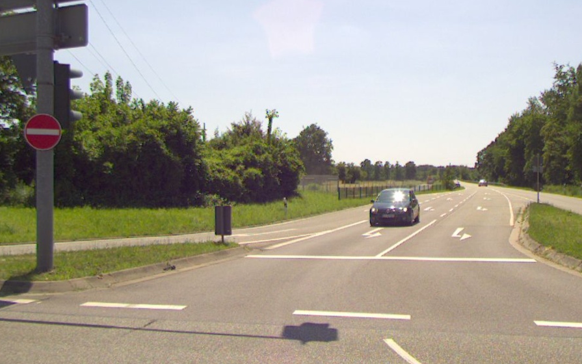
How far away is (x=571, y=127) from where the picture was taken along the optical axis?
7509cm

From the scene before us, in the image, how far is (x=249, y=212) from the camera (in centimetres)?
2977

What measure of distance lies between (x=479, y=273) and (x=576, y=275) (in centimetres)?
169

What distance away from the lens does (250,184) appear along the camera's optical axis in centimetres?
3601

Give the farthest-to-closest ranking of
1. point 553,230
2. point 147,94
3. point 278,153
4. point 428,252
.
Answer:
1. point 278,153
2. point 147,94
3. point 553,230
4. point 428,252

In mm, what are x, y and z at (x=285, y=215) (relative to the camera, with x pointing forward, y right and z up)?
(30806, -266, -1537)

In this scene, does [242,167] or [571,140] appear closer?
[242,167]

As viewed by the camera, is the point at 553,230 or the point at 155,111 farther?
the point at 155,111

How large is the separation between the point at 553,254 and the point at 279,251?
20.0 feet

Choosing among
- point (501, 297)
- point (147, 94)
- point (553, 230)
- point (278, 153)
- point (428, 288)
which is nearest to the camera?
point (501, 297)

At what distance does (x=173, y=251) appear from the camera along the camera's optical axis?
13.8m

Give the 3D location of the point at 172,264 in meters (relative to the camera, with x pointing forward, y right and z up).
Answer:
(12.59, -2.30, -1.56)

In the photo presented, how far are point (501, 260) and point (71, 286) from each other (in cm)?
834

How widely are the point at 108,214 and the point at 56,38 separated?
14326 mm

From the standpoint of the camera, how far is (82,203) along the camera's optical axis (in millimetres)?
28178

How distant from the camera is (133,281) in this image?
33.8 ft

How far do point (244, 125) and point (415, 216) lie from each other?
1678 centimetres

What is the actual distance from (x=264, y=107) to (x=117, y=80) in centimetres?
921

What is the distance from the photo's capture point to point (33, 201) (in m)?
28.0

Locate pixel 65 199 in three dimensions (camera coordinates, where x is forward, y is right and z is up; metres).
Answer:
(28.87, -10.05, -0.75)

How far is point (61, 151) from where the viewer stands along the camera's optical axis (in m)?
29.1

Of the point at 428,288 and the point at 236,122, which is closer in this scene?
the point at 428,288

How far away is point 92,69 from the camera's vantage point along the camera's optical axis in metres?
37.4
